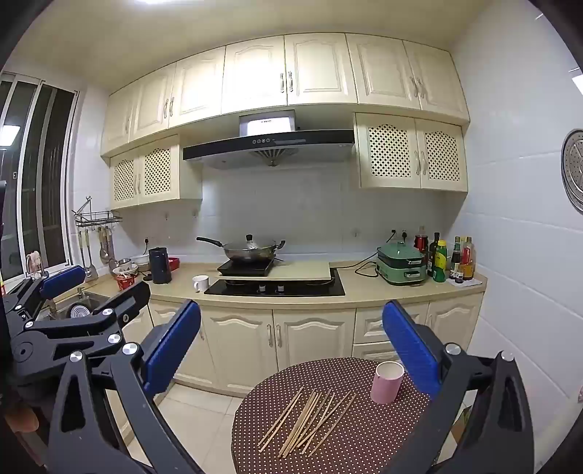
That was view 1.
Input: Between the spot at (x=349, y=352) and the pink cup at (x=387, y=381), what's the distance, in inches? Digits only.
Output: 24.9
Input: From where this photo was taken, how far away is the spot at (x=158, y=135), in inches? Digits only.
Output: 45.4
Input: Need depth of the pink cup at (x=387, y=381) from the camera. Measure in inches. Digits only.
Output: 17.3
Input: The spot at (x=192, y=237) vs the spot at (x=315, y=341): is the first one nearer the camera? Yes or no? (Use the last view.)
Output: No.
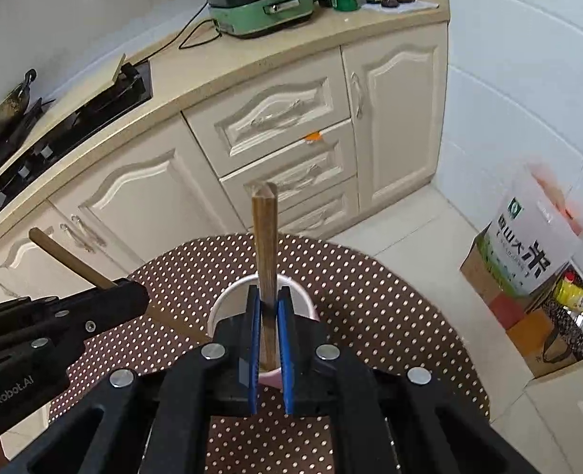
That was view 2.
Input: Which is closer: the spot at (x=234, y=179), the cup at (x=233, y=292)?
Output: cup at (x=233, y=292)
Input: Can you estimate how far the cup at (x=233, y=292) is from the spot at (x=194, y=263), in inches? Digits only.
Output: 6.9
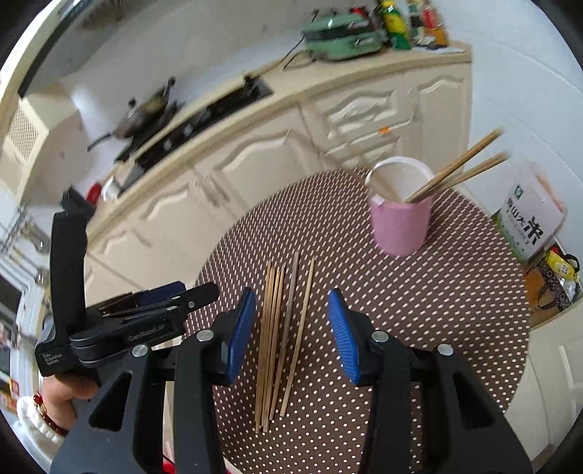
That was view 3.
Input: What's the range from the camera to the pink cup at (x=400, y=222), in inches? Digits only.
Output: 8.9
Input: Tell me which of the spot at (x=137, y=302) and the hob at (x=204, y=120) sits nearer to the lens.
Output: spot at (x=137, y=302)
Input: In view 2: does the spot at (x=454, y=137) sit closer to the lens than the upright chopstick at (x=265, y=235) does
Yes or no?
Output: No.
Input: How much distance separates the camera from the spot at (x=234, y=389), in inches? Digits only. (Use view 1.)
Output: 45.4
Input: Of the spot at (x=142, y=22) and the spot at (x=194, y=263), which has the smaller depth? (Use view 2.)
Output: spot at (x=194, y=263)
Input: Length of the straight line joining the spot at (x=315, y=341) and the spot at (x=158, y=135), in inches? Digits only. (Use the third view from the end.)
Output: 60.1
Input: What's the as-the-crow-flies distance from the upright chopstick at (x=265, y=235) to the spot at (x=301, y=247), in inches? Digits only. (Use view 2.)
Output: 10.2
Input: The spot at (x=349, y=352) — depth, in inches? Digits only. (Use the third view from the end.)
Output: 40.4
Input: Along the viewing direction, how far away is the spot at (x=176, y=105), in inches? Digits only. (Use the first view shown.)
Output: 41.5
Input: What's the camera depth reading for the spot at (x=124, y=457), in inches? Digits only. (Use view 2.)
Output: 1.7
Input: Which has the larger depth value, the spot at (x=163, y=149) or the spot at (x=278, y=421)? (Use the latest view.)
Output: spot at (x=163, y=149)
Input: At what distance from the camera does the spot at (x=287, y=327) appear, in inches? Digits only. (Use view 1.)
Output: 40.6
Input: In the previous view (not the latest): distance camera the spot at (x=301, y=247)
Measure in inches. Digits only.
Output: 13.9
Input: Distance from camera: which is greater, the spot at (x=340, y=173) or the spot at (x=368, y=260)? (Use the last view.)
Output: spot at (x=340, y=173)
